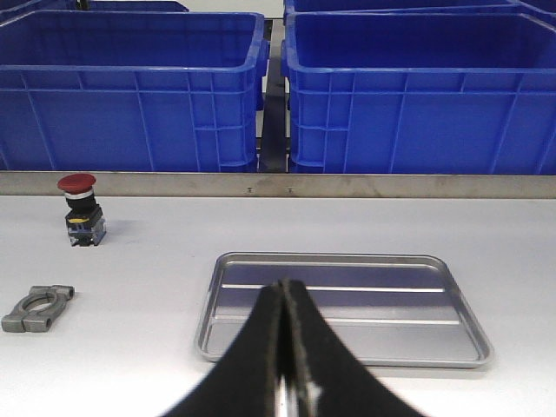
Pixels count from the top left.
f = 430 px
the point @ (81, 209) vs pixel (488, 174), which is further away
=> Pixel (488, 174).
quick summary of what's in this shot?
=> A white work surface with an empty silver tray and a couple of small parts on it, with big blue bins behind.
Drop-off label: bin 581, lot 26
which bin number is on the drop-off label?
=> Bin 581
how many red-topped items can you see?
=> There's one.
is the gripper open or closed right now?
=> Can't tell, only a blurry dark shape shows at the bottom center.
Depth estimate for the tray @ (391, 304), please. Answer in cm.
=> 39.8 cm.
